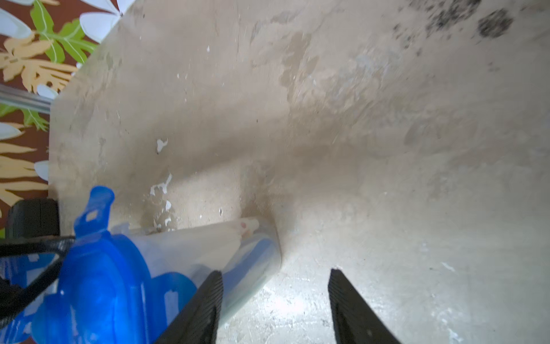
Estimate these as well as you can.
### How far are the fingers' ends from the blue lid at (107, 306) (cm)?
I'd put it at 8.3 centimeters.

